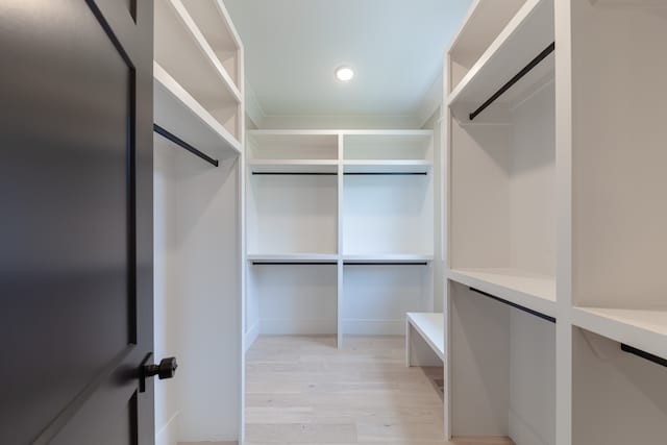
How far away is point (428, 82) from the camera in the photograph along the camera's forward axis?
2.49m

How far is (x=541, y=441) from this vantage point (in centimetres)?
133

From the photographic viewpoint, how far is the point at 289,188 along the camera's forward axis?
10.2 feet

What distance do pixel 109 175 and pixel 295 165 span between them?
232cm

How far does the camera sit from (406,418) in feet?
5.64

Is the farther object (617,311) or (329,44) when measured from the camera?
(329,44)

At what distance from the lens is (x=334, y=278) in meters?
3.12

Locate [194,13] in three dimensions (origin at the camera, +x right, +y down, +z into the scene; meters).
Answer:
(-0.60, -0.90, 1.30)

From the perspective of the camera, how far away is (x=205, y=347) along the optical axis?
4.94 ft

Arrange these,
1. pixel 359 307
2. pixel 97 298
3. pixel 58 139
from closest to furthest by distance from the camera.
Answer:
pixel 58 139 < pixel 97 298 < pixel 359 307

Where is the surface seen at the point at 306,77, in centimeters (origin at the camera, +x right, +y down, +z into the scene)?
(-21, -116, 243)

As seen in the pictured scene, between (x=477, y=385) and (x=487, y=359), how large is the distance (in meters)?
0.14

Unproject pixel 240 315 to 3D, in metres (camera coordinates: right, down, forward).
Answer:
(-0.47, 0.46, 1.52)

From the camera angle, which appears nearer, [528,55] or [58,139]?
[58,139]

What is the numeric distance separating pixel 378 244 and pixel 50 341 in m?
2.88

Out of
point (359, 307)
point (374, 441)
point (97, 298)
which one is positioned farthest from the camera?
point (359, 307)

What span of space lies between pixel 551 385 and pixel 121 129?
170 centimetres

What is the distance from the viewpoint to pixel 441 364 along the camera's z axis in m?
2.35

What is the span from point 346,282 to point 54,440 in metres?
2.81

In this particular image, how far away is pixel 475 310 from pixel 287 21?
76.0 inches

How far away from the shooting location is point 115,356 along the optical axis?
1.74ft

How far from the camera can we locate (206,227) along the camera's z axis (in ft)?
5.00

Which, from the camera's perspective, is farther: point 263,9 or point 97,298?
point 263,9
